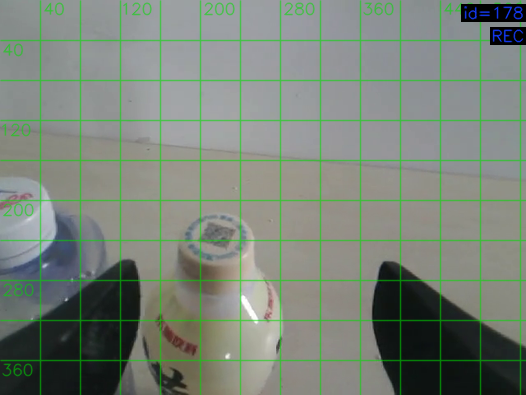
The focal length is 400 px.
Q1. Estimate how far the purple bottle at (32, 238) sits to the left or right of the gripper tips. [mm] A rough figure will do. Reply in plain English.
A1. 80 mm to the left, approximately.

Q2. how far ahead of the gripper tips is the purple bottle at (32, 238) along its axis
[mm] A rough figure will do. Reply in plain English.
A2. The purple bottle at (32, 238): 27 mm.

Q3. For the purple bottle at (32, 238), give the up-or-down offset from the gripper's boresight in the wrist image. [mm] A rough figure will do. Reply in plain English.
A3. About 3 mm up.

